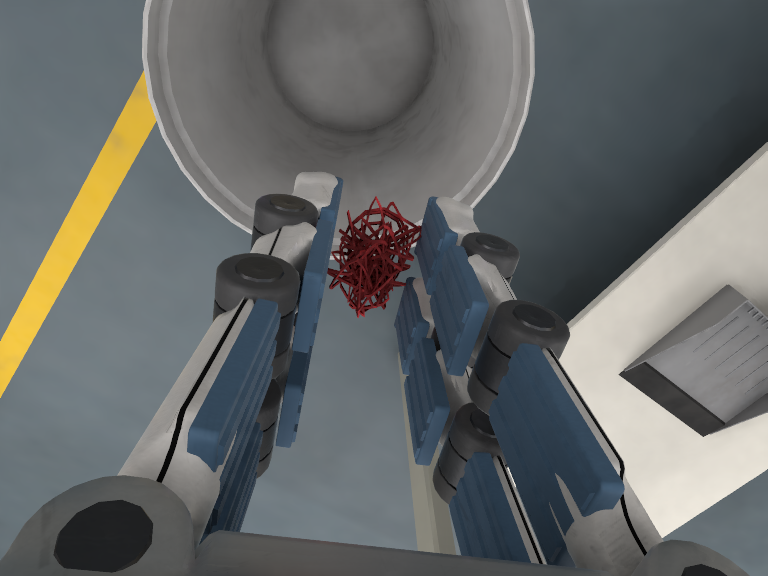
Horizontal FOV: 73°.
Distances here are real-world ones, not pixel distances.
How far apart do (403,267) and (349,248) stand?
0.063ft

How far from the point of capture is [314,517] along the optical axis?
1.342 meters

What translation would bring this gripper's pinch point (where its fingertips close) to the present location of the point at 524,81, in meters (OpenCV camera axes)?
(0.128, -0.183, 0.314)

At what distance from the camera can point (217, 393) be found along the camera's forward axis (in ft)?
0.219

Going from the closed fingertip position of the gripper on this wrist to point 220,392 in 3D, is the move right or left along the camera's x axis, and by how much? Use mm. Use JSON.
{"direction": "left", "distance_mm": 17}

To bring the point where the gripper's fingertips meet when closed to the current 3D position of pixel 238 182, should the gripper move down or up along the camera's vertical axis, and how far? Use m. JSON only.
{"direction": "up", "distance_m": 0.109}

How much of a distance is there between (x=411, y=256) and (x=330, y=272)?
0.026 m

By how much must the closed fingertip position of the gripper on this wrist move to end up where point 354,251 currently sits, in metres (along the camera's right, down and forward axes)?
(-0.006, -0.011, 0.012)

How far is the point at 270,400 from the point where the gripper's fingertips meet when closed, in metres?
0.052

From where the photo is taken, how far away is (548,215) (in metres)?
0.963

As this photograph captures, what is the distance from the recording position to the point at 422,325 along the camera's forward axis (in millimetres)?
147

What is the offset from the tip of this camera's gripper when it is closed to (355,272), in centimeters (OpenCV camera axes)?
(-0.5, -0.5, 0.8)

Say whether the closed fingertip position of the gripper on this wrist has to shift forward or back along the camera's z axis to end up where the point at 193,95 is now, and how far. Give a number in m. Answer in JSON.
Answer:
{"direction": "forward", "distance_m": 0.367}

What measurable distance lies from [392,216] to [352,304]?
0.031m

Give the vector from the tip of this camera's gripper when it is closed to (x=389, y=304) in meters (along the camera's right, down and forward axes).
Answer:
(0.015, 0.033, 0.894)

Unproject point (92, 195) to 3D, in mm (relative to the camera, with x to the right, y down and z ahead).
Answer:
(-508, -161, 912)

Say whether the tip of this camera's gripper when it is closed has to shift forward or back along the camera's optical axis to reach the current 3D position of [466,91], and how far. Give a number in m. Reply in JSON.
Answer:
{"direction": "forward", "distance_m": 0.472}

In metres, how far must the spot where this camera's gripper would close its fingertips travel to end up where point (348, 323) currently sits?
0.917

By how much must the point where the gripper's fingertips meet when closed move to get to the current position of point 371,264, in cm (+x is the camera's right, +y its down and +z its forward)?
(0.0, -0.7, 1.2)

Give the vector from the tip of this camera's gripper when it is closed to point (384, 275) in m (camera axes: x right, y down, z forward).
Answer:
(0.004, -0.004, 0.010)
